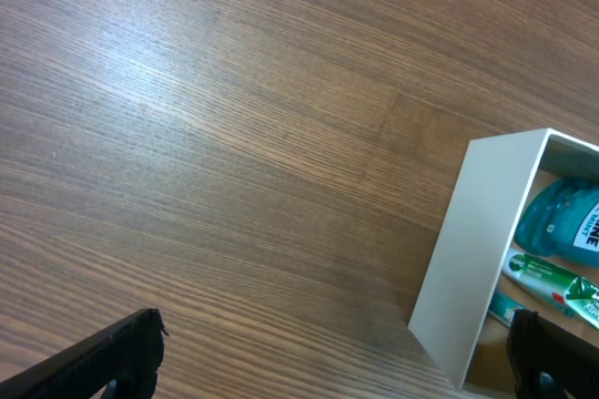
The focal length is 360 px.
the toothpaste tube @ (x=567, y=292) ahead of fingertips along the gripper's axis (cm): 13.0
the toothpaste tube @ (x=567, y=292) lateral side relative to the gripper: right
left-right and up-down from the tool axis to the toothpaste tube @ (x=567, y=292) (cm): right: 16.5 / down: 9.9
